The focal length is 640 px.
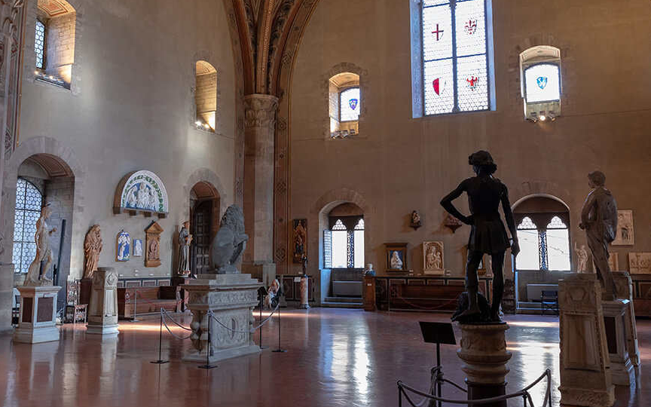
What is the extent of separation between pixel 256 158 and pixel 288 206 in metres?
2.04

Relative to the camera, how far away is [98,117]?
50.6 ft

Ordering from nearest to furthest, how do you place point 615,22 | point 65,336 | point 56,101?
point 65,336 → point 56,101 → point 615,22

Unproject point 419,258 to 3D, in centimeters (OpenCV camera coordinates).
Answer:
(289, 168, 2017)

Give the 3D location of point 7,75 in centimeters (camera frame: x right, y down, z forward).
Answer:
(-646, -259, 1245)

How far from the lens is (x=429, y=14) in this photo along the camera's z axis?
834 inches

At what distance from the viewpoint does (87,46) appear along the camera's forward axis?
15.1 m

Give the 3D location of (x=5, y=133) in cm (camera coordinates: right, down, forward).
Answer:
(-663, -146, 1275)

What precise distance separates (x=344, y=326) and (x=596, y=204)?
7.26 metres

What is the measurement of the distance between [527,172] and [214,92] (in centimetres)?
983

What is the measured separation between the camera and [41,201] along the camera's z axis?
15391 mm

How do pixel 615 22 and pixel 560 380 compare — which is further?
pixel 615 22

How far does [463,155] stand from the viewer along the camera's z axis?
19894mm

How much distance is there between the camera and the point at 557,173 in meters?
19.0

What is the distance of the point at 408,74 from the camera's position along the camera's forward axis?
20.7 meters

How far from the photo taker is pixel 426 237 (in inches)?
793

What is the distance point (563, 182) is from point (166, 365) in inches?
549

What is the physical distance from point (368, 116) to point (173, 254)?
7937 mm

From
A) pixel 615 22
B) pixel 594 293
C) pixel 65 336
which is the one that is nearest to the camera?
pixel 594 293

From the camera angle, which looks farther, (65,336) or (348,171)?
(348,171)

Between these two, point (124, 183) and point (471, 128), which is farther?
point (471, 128)

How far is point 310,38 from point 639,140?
10.7 meters

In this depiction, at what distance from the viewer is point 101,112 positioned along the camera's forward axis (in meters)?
15.5
